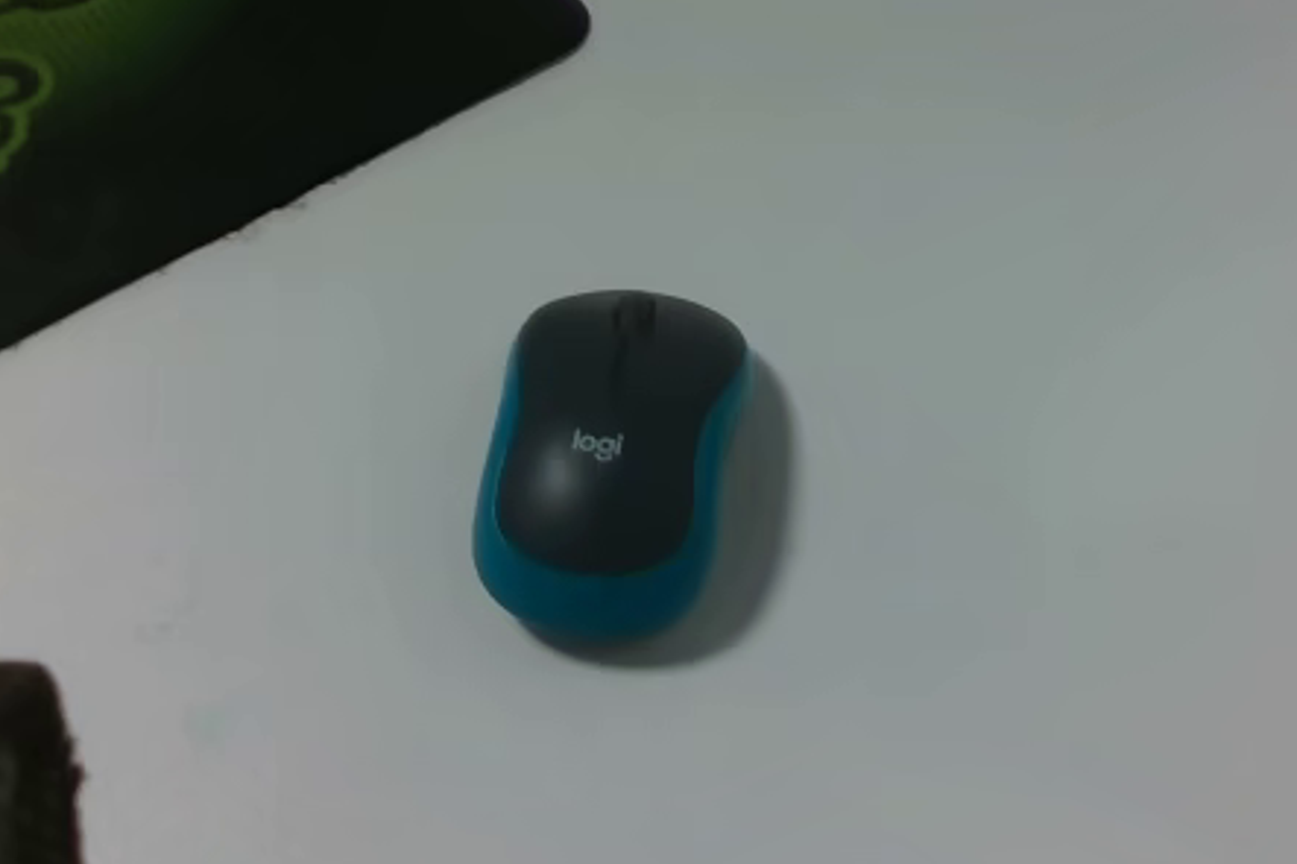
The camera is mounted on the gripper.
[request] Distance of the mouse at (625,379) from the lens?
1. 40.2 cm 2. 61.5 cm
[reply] 1
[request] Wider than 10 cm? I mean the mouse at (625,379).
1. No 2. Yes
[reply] 1
